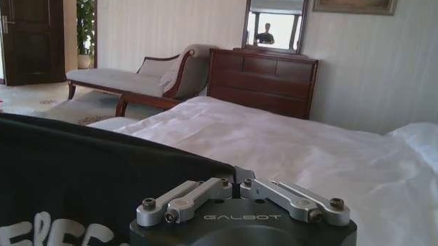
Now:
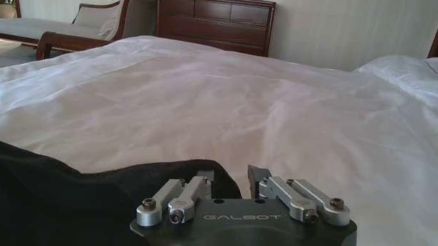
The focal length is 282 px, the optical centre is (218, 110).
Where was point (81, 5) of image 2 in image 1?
[146, 58]
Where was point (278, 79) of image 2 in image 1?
[310, 147]
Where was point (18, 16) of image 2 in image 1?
[95, 66]
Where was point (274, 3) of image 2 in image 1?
[316, 61]
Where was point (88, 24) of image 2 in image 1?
[150, 74]
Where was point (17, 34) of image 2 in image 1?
[95, 83]
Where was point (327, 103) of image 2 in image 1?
[345, 174]
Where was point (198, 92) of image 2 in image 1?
[246, 159]
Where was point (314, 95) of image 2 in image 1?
[336, 165]
